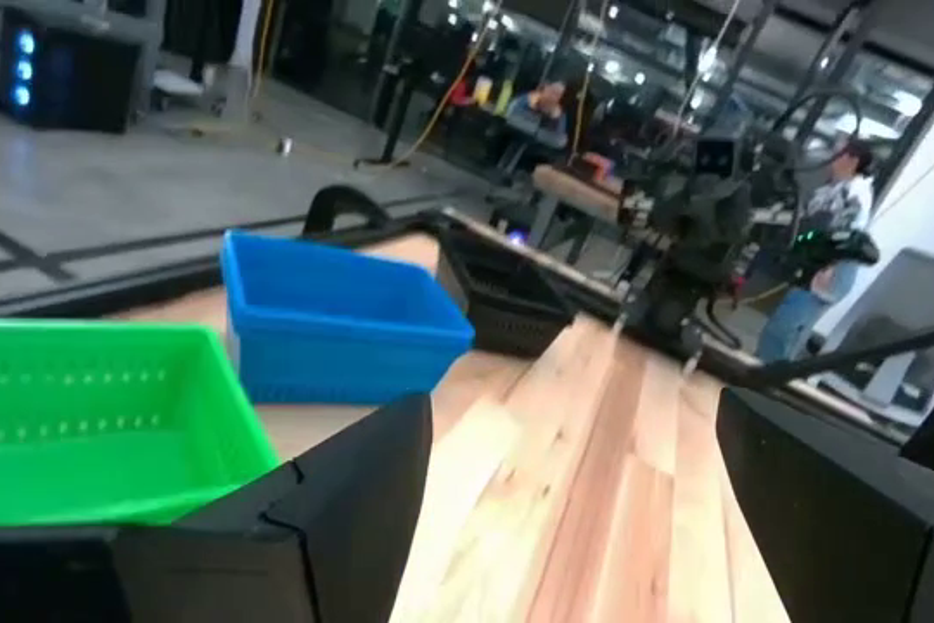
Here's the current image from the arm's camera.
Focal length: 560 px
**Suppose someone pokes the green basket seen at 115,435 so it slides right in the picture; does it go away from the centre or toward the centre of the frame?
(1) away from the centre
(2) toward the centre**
2

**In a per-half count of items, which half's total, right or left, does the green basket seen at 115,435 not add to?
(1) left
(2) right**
2

